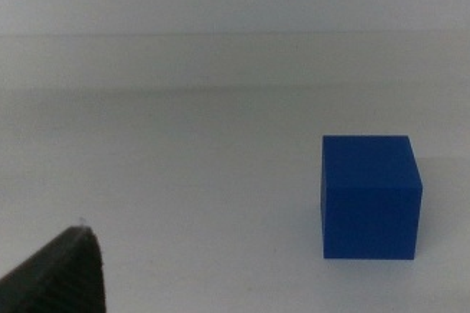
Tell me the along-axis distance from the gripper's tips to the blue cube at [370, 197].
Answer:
19.6 centimetres or so.
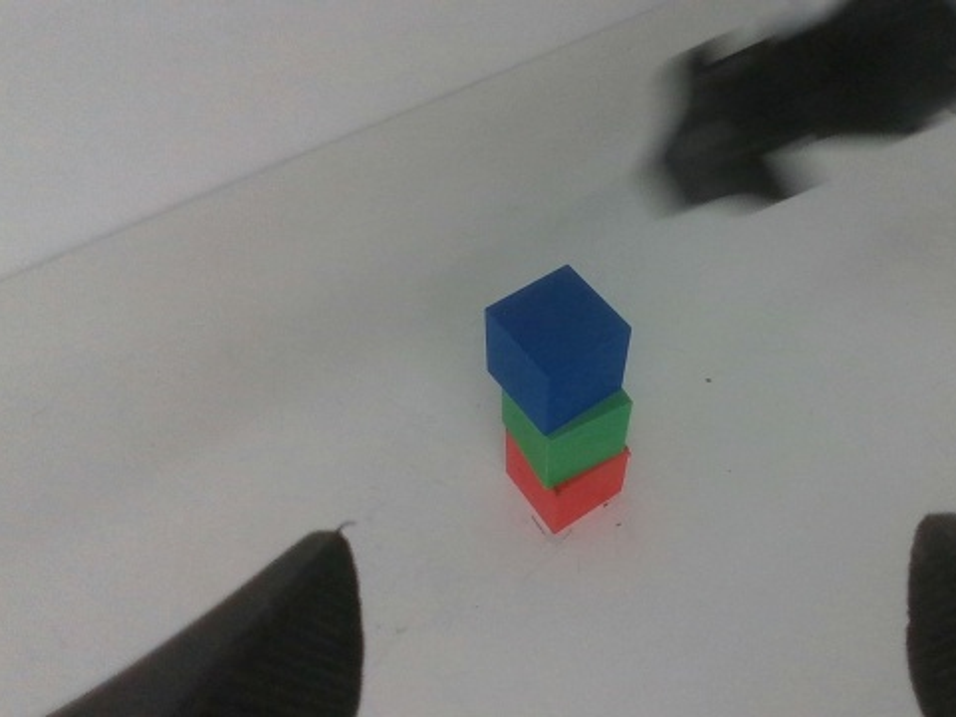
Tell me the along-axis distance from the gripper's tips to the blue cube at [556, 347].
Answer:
29.3 centimetres or so.
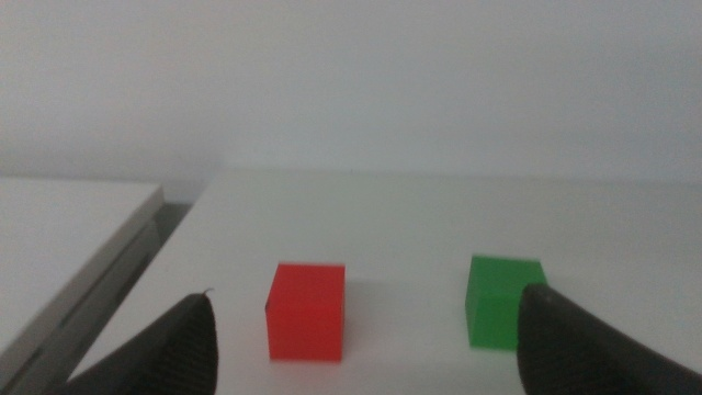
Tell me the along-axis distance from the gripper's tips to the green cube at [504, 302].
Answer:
21.3 centimetres or so.
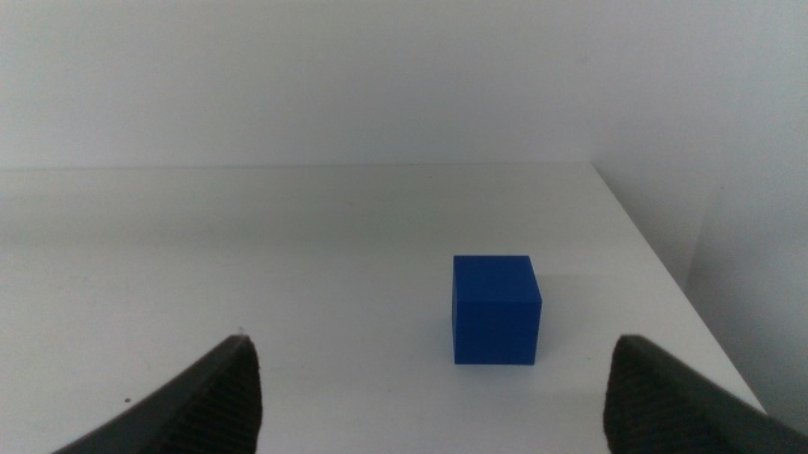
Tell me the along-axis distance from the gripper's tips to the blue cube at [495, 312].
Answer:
19.5 centimetres or so.
